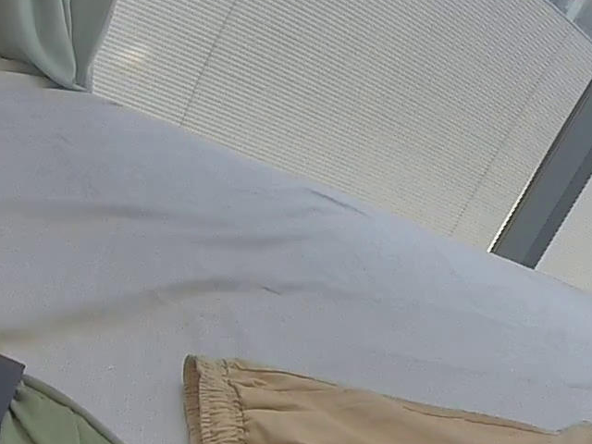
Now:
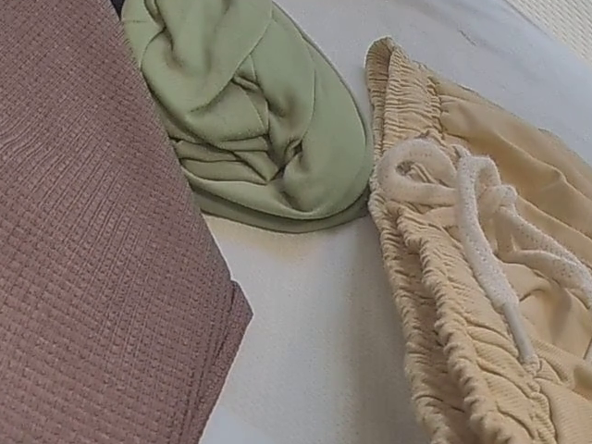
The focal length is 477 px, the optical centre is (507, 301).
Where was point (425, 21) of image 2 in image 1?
[226, 301]
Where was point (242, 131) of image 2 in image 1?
out of view
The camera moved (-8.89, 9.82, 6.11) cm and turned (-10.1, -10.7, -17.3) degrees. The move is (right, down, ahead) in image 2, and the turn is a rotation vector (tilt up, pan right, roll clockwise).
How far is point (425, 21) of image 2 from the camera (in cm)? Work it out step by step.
Same point in image 1: (226, 301)
Lens distortion: too large to triangulate
Depth ~ 39.8 cm
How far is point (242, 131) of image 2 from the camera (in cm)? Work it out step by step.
Same point in image 1: out of view, so can't triangulate
Depth ~ 14.5 cm
